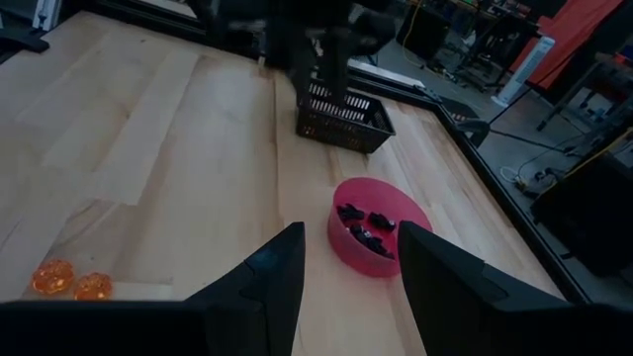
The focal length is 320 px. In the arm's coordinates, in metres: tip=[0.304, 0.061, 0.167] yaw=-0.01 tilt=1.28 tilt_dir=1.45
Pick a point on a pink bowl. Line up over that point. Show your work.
Pink bowl: at (368, 193)
Spot straight below the gripper: below the picture
Gap right in the picture ≈ 0.106 m
Gap up in the picture ≈ 0.225 m
Picture right, in the arm's axes = (cos(yaw), sin(yaw)) = (cos(-0.01), sin(-0.01)) = (1.000, -0.010)
Picture up, in the arm's axes = (-sin(yaw), cos(yaw)) = (0.010, 1.000)
Move = gap right * picture right + gap up * picture up = 0.106 * (1.000, -0.010) + 0.225 * (0.010, 1.000) = (0.108, 0.224) m
New position = tip + move = (0.304, 0.061) + (0.108, 0.224) = (0.412, 0.285) m
Distance to move = sqrt(0.108^2 + 0.224^2) = 0.249 m
Lined up before the move (within 0.02 m)? 0.249 >= 0.02, so no
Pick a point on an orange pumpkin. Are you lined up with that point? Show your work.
Orange pumpkin: at (51, 280)
Spot straight below the gripper: below the picture
Gap right in the picture ≈ -0.153 m
Gap up in the picture ≈ 0.061 m
Picture right, in the arm's axes = (cos(yaw), sin(yaw)) = (cos(-0.01), sin(-0.01)) = (1.000, -0.010)
Picture up, in the arm's axes = (-sin(yaw), cos(yaw)) = (0.010, 1.000)
Move = gap right * picture right + gap up * picture up = -0.153 * (1.000, -0.010) + 0.061 * (0.010, 1.000) = (-0.152, 0.063) m
New position = tip + move = (0.304, 0.061) + (-0.152, 0.063) = (0.152, 0.124) m
Distance to move = sqrt((-0.152)^2 + 0.063^2) = 0.165 m
Lined up (within 0.02 m)? 0.165 >= 0.02, so no
